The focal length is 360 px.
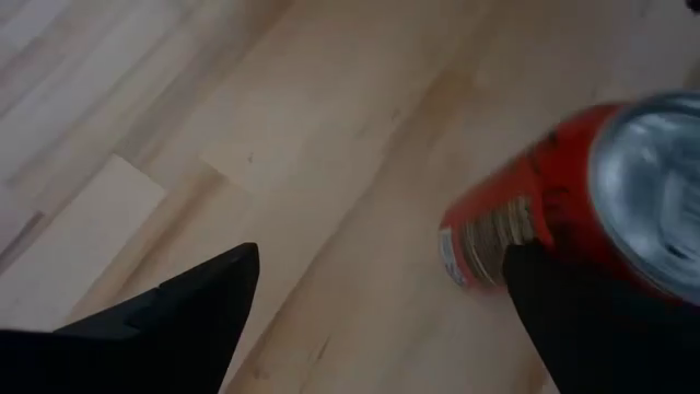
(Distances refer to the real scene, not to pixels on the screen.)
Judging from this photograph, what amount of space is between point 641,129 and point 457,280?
0.398 feet

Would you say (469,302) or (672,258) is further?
(469,302)

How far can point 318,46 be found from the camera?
0.231 metres

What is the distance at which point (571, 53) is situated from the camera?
0.235 meters

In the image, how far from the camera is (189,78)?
0.223 meters

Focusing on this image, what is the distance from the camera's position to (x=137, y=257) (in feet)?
0.644

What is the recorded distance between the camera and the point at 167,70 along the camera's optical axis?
22.4 centimetres

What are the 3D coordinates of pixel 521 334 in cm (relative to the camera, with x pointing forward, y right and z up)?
(19.3, 9.2, -7.3)

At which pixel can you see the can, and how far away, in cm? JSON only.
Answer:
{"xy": [514, 219], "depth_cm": 11.1}

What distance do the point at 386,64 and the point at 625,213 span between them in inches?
7.03

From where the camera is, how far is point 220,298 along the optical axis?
0.268 feet

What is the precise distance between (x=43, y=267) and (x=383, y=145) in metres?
0.204

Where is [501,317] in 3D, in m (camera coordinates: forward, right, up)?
(0.195, 0.082, -0.065)

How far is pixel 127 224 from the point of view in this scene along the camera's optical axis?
200mm

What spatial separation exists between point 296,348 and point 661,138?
0.571 ft

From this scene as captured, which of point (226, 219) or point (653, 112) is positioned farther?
point (226, 219)

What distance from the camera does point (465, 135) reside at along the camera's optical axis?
219 mm

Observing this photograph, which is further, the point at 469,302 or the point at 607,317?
the point at 469,302
